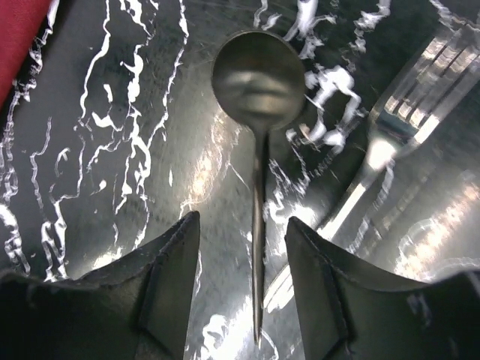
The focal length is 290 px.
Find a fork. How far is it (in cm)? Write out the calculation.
Pixel: (436, 80)
Edge pixels: (372, 108), (416, 147)
Apparent span = √((416 - 372)² + (147 - 108)²) = 59 px
Physical span ≈ 3.0 cm
Depth = focal length × physical span / apparent span = 290 × 3.0 / 59 = 14.7 cm
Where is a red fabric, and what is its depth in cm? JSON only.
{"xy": [22, 16], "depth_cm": 18.3}
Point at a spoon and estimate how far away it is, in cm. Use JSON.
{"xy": [257, 71], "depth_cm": 14.1}
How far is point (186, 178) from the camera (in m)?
0.195
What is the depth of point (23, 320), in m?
0.037
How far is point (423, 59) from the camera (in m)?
0.136
